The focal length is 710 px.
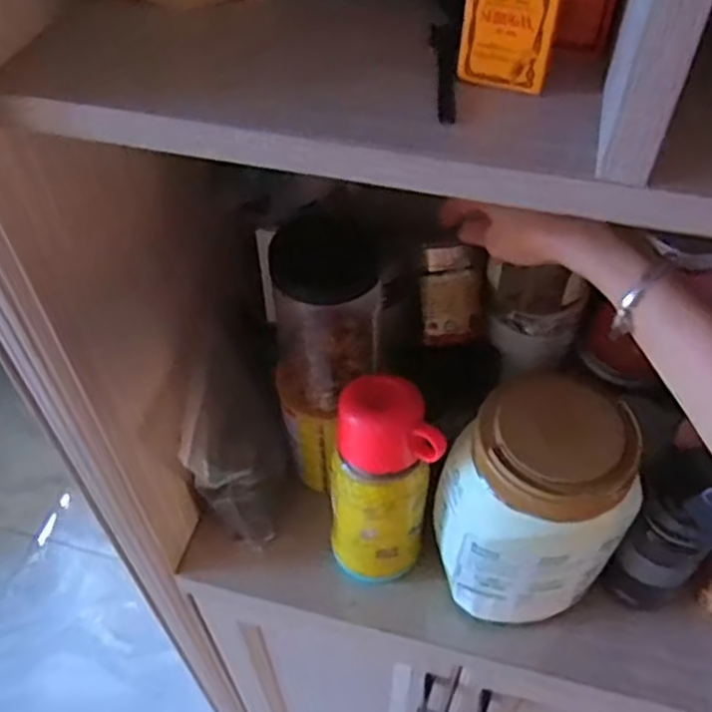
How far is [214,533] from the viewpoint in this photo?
657 millimetres

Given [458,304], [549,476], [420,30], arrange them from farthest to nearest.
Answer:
1. [458,304]
2. [549,476]
3. [420,30]

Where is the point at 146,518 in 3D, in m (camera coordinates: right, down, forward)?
(-0.168, 0.130, 0.573)

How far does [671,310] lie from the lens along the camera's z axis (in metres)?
0.38

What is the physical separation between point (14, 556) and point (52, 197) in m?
1.39

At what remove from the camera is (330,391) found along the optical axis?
0.58 m

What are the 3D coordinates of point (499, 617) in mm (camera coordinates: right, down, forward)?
(120, 219, 598)

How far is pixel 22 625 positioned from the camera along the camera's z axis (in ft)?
4.65

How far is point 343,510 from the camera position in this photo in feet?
1.86

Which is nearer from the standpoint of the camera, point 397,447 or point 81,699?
point 397,447

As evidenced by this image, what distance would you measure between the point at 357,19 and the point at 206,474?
0.34 metres

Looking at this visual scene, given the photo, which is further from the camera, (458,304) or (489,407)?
(458,304)

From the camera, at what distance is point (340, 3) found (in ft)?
1.22

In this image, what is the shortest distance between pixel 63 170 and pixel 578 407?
0.34 meters

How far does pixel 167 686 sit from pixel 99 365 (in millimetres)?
1076

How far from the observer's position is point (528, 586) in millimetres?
553

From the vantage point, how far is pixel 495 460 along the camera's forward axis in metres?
0.48

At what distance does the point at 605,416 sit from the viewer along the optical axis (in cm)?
47.8

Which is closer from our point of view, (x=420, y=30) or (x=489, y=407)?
(x=420, y=30)

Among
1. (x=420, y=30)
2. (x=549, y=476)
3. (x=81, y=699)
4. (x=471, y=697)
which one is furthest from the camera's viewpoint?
(x=81, y=699)

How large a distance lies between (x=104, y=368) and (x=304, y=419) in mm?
205

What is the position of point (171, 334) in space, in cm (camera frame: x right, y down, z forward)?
(-13.7, -1.6, 52.8)

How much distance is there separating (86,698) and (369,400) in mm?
1143
